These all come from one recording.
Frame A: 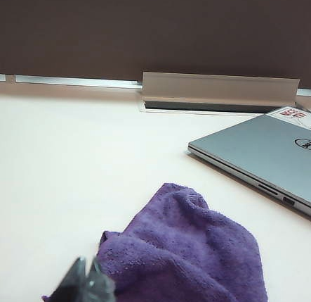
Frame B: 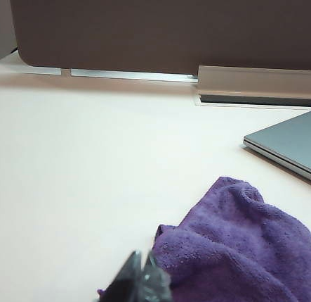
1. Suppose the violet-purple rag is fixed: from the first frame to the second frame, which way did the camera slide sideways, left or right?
left
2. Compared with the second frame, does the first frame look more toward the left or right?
right
